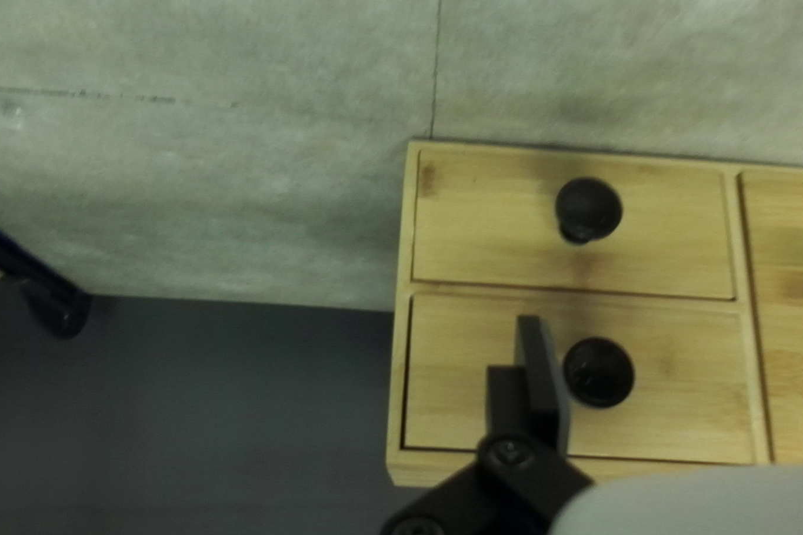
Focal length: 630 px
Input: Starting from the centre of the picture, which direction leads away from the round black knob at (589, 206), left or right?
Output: Left.
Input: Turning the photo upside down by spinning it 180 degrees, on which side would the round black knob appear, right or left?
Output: Left.
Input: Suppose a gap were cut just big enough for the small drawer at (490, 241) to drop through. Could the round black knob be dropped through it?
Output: Yes.
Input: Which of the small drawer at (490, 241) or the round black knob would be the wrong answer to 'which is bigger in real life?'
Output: The round black knob.
